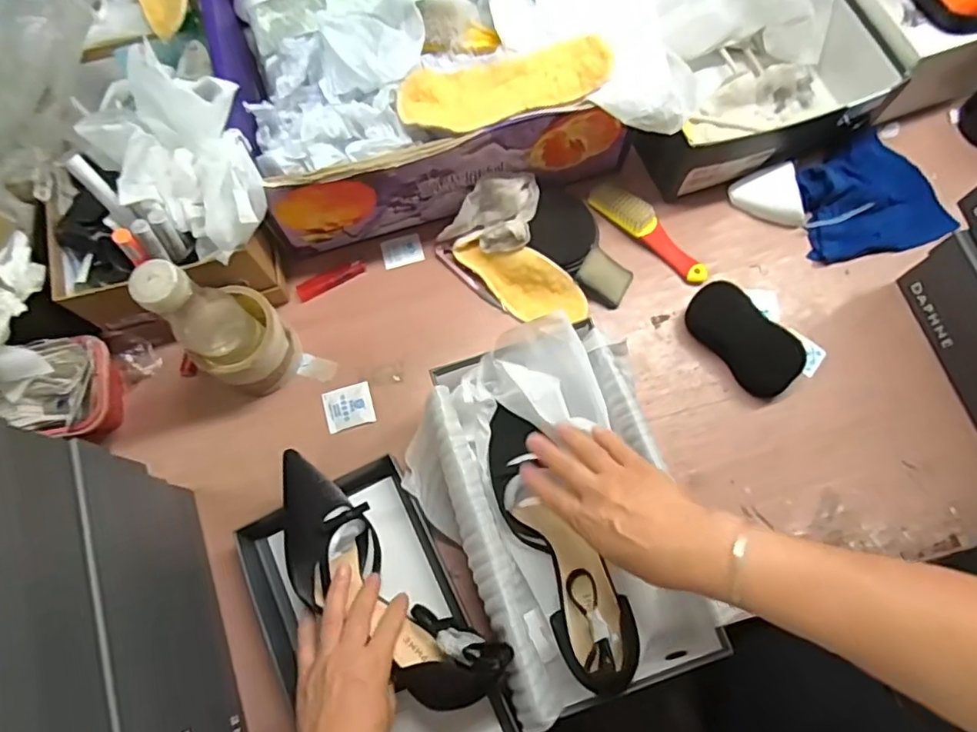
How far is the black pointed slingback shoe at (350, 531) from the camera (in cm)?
51.9
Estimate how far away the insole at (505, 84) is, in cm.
55.9
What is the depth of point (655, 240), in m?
0.647
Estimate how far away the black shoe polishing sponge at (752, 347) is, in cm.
62.5
